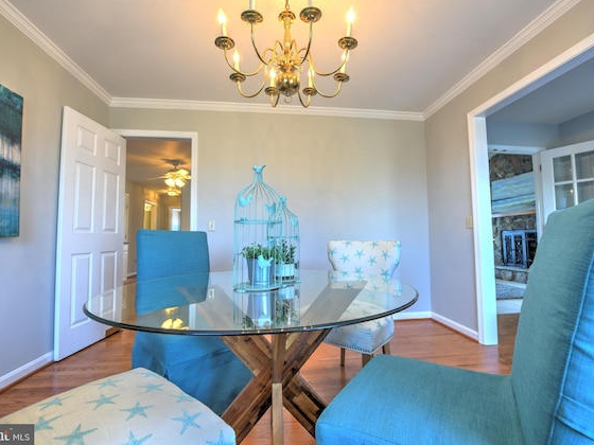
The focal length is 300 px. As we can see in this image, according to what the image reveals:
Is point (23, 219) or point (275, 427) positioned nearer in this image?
point (275, 427)

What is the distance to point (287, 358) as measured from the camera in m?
1.14

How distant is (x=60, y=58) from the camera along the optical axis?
2.38 metres

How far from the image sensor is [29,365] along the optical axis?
208cm

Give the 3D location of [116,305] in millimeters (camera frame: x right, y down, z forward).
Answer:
(-669, 309, 1131)

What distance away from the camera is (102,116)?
9.90 feet

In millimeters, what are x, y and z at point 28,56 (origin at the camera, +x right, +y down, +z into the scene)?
(-1846, -1141, 2101)

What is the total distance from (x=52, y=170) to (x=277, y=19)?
2.00m

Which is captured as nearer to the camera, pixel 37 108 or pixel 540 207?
pixel 37 108

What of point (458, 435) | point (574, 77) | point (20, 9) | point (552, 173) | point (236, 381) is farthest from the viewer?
point (552, 173)

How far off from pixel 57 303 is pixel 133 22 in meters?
2.08

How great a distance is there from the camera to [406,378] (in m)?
0.94

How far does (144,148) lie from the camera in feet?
15.2

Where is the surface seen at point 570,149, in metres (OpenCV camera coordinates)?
(3.12, -0.83, 3.42)

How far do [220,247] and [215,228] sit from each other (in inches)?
8.0

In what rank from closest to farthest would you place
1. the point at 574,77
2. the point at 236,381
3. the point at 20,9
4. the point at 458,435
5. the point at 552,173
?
the point at 458,435
the point at 236,381
the point at 20,9
the point at 574,77
the point at 552,173

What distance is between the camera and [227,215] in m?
3.18

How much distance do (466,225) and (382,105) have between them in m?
1.53

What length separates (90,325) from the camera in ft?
8.61

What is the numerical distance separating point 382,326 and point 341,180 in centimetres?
201

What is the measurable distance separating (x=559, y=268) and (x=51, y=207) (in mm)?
2953

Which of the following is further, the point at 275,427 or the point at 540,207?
the point at 540,207

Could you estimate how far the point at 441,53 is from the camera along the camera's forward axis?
93.1 inches
